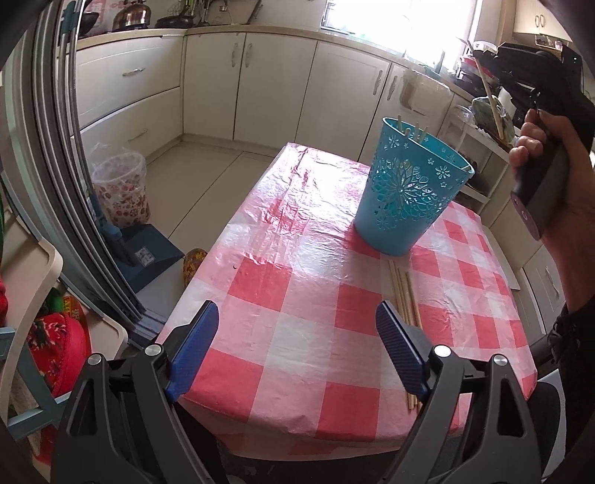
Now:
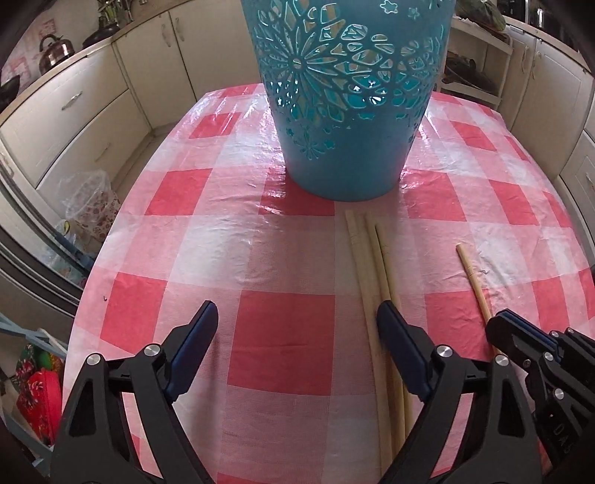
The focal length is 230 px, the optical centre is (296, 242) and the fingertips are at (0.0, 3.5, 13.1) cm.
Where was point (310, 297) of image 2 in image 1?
[370, 292]
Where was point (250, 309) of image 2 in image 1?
[344, 292]
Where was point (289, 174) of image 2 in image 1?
[358, 230]
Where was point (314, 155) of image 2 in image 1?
[383, 227]
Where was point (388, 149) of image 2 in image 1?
[415, 234]
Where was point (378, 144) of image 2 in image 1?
[413, 231]
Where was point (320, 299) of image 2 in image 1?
[374, 294]
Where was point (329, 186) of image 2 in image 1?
[382, 244]
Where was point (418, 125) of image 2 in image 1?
[430, 225]
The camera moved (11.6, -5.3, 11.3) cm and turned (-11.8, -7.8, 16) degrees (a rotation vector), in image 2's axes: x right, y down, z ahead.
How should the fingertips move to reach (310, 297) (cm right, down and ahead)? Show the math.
Match in image 1: (370, 292)
Lens distortion: too large to triangulate
Estimated depth ≈ 12.4 cm
Right of the camera = (x − centre x) × depth ÷ focal length = (310 − 296) × 12.4 ÷ 230 = 0.8 cm
Down from the camera = (y − centre y) × depth ÷ focal length = (297 − 242) × 12.4 ÷ 230 = 3.0 cm
Offset = (right, down, depth) − fingertips = (0.8, 3.0, 12.4) − (0.0, 3.5, 13.1) = (0.8, -0.5, -0.7) cm
Between the fingers? yes
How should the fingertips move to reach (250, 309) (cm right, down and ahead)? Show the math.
Match in image 1: (344, 292)
Lens distortion: small
Corrected for the turn = (344, 292) rotated by (11.8, 7.8, -16) degrees = (382, 226)
Shift in x = 382 − 250 = 132 px
Pixels from centre = 382 − 296 = 86 px
Depth = (focal length × move right − pixels from centre × move ahead) ÷ shift = (230 × 11.6 − 86 × 11.3) ÷ 132 = (2668 − 971.8) ÷ 132 = 1696.2 ÷ 132 = 12.8 cm
Right of the camera ≈ -2.7 cm
Down from the camera ≈ 4.0 cm
Offset = (right, down, depth) − fingertips = (-2.7, 4.0, 12.8) − (0.0, 3.5, 13.1) = (-2.7, 0.5, -0.3) cm
Between the fingers? maybe
